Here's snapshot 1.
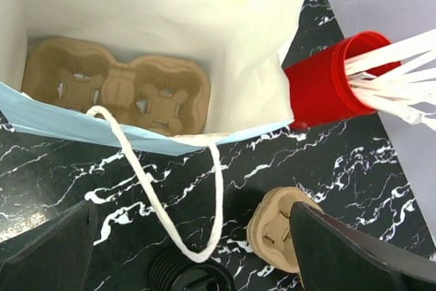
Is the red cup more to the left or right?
right
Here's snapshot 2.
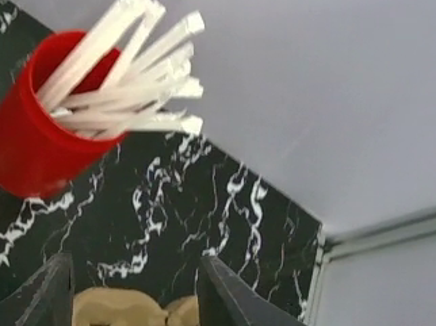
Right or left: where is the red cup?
left
